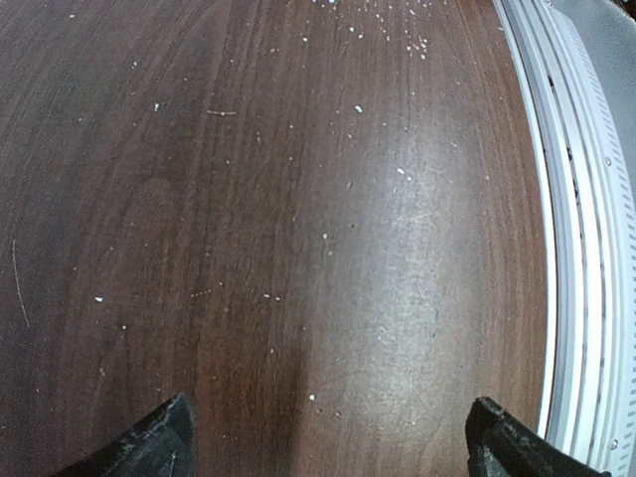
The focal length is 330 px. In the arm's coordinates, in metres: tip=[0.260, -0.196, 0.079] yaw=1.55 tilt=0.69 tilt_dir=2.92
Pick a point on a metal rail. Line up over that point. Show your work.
Metal rail: pixel (586, 249)
Where the gripper would land: (306, 384)
Gap right in the picture ≈ 0.235 m
Gap up in the picture ≈ 0.083 m
Picture right, in the arm's axes = (cos(yaw), sin(yaw)) = (cos(1.55), sin(1.55)) = (0.021, 1.000)
Picture up, in the arm's axes = (-sin(yaw), cos(yaw)) = (-1.000, 0.021)
Move = gap right × picture right + gap up × picture up = 0.235 × (0.021, 1.000) + 0.083 × (-1.000, 0.021) = (-0.078, 0.237) m
Goal = tip + move = (0.260, -0.196) + (-0.078, 0.237) = (0.182, 0.041) m
Distance to move = √((-0.078)² + 0.237²) = 0.250 m
Lined up before the move (within 0.02 m)? 0.250 ≥ 0.02, so no
